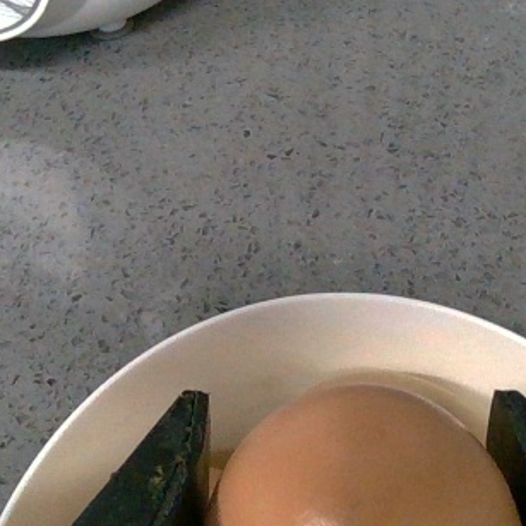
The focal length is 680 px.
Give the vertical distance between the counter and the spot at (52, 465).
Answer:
It's 1.9 in up.
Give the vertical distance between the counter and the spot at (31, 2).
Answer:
Its height is 1.6 in.
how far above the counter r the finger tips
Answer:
The tips are 2.6 in up.
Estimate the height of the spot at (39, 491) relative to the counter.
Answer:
It's 1.8 in up.
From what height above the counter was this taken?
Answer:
It's 6.2 in up.
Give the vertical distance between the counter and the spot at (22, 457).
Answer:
It's 0.0 in up.
